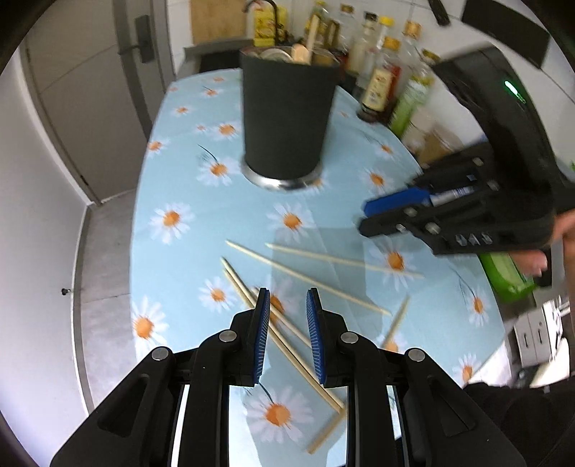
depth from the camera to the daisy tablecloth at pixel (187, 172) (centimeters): 29
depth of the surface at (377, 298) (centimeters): 22
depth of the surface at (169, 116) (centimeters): 37
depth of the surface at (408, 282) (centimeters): 23
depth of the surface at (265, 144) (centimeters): 23
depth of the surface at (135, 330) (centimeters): 18
